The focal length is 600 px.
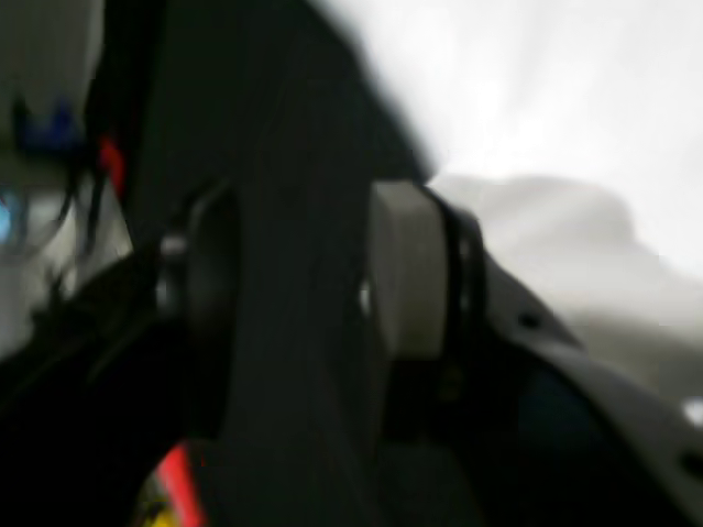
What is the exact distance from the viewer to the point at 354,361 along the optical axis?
0.25 meters

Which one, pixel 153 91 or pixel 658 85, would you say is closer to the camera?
pixel 658 85

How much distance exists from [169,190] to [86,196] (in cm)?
33.4

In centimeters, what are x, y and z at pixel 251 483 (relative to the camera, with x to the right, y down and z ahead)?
(-6.0, 13.0, 34.9)

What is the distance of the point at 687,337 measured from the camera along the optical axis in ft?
0.42

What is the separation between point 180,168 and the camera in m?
0.43

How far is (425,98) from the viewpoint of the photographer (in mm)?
193

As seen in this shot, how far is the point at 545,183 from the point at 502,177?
0.01 meters

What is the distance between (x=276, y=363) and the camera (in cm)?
31.1

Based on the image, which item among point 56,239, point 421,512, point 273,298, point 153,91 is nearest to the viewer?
point 421,512

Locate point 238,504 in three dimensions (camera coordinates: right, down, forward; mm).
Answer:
(-71, 150, 367)

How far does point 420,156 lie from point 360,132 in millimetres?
40

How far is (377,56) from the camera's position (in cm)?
21.2

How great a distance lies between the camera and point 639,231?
135 mm

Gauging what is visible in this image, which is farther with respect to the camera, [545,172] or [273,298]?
[273,298]

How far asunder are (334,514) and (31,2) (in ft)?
1.97

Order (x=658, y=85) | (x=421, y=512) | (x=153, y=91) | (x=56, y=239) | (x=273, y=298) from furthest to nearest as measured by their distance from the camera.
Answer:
(x=56, y=239)
(x=153, y=91)
(x=273, y=298)
(x=421, y=512)
(x=658, y=85)

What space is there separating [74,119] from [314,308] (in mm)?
504

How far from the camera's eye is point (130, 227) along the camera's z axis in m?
0.57

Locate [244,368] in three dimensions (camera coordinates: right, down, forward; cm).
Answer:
(-6.3, 6.1, 34.8)

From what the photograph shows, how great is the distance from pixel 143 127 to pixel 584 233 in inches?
17.14

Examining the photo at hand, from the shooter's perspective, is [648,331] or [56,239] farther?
[56,239]

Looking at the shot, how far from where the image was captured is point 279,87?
0.943ft
